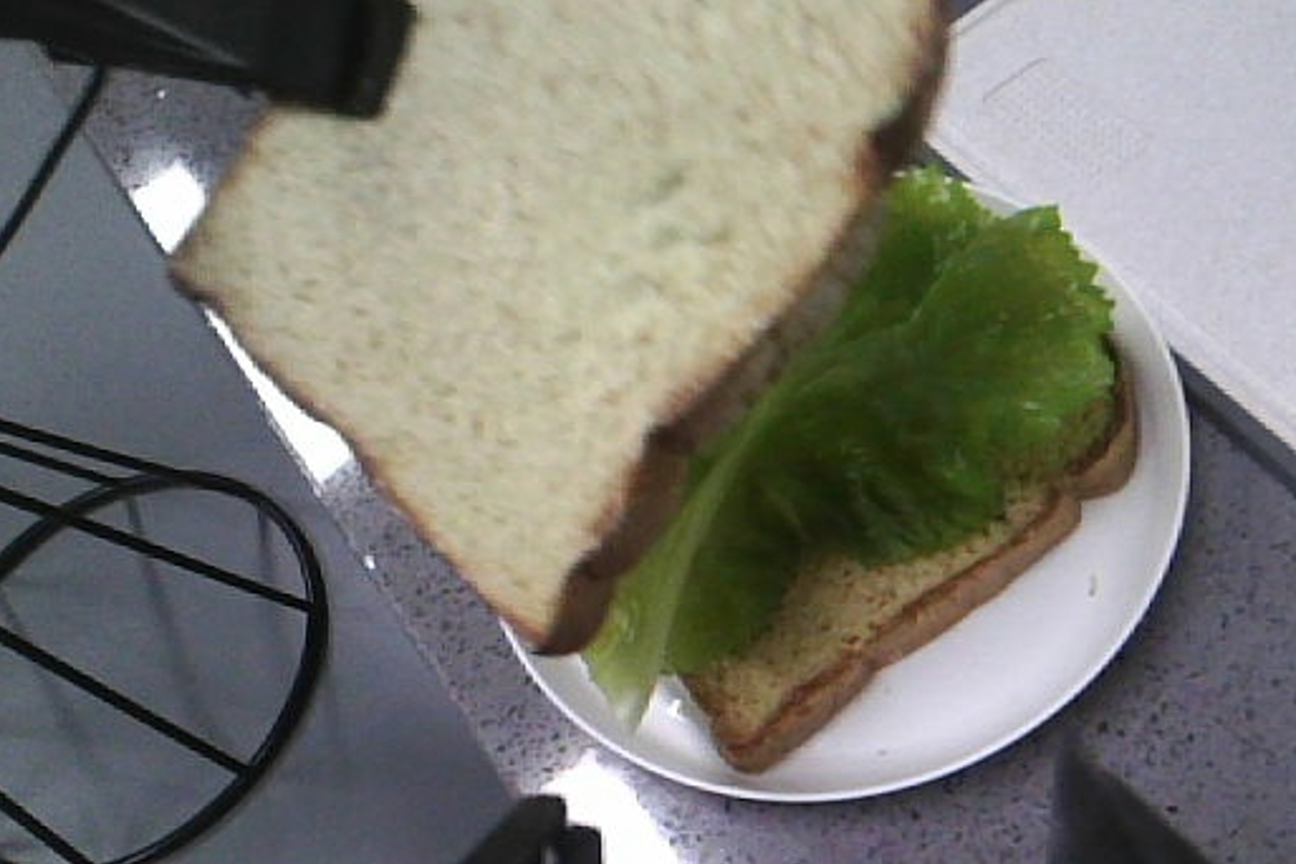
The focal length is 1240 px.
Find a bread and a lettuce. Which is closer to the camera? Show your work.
Bread: pixel (524, 279), depth ≈ 21.0 cm
Lettuce: pixel (961, 375), depth ≈ 30.2 cm
Depths: 21.0 < 30.2
Closer to the camera: bread
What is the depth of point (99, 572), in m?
1.373
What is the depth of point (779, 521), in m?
0.301
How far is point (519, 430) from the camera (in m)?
0.212
